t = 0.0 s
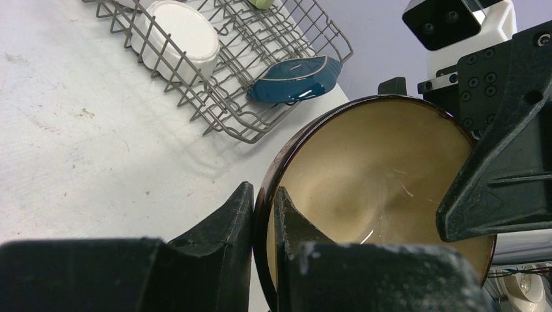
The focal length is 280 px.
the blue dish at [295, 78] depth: 19.2 inches
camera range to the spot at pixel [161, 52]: 15.3 inches
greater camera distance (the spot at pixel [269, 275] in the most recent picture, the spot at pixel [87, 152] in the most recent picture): the spot at pixel [87, 152] in the most recent picture
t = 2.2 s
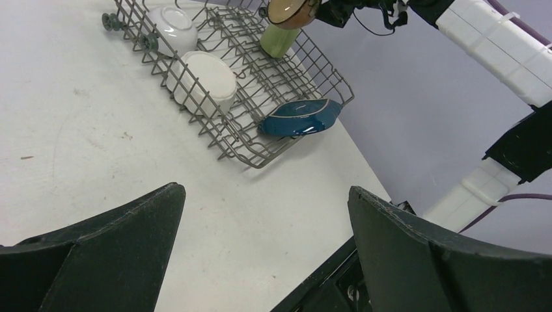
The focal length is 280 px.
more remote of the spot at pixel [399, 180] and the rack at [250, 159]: the spot at pixel [399, 180]
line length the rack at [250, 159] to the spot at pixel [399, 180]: 19.8 inches
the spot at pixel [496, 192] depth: 15.3 inches
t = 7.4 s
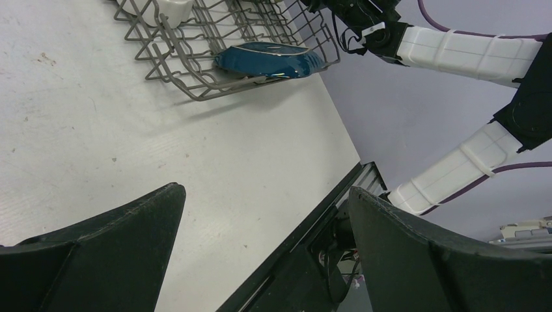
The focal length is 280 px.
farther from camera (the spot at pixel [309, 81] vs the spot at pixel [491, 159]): the spot at pixel [309, 81]
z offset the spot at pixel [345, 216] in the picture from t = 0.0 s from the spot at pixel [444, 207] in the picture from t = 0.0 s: 2.0 inches
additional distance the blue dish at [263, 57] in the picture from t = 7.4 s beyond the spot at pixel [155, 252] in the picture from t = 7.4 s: 13.2 inches
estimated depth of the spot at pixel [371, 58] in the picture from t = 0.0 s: 28.4 inches
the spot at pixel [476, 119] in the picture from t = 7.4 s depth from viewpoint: 24.9 inches
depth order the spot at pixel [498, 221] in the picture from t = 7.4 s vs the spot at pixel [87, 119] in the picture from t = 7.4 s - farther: the spot at pixel [498, 221] in the picture from t = 7.4 s
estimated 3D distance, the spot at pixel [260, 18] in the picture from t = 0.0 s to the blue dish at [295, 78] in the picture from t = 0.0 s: 10.4 inches
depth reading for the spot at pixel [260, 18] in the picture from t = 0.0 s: 25.8 inches
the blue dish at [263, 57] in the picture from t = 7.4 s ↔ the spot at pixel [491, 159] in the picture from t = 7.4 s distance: 14.3 inches
